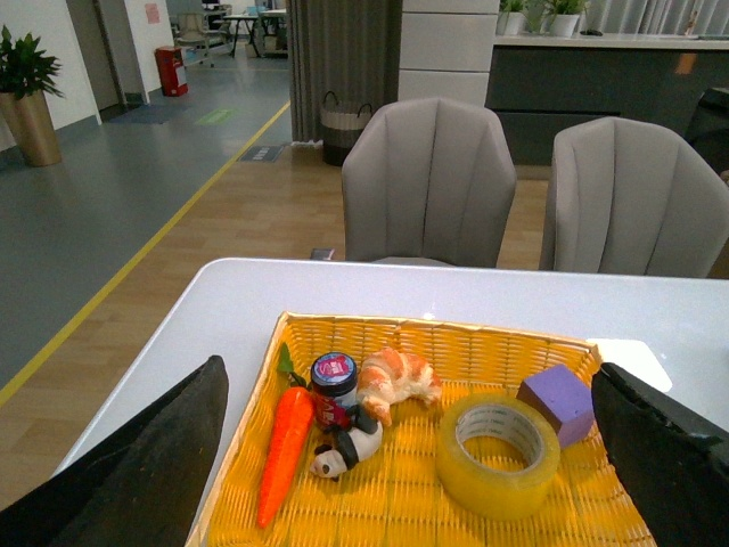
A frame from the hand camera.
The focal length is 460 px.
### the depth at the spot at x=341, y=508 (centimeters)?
about 41.3 cm

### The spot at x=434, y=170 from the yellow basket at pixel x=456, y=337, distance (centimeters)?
about 59.6 cm

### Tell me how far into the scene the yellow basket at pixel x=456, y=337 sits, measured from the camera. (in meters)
about 0.544 m

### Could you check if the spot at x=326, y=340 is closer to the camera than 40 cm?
no

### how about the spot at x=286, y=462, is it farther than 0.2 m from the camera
yes

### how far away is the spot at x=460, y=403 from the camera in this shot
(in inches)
about 18.1 in

